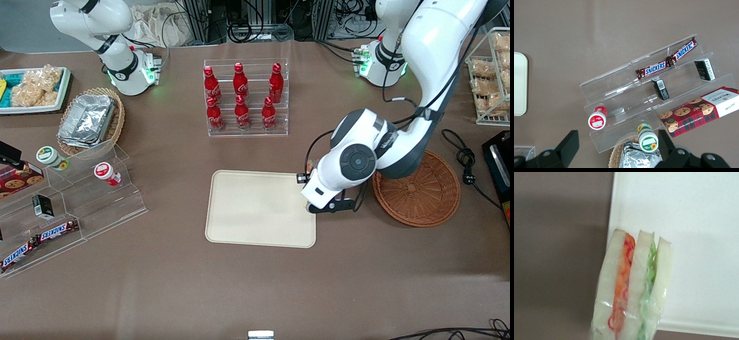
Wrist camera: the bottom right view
Need depth of the sandwich @ (632, 293) from the camera. Tell me briefly.
Looks like 5.2 in.
Is point (584, 292) less than 30 in away from where the picture was taken? True or false?
true
Range to point (631, 210)? Answer in a sentence.
That's 11.2 in.
Checking: how far is point (649, 301) from my camera right now? Tell me briefly.
Somewhere near 5.1 in.
what is distance of point (672, 237) to the camera
Tell me briefly.
About 11.5 in.
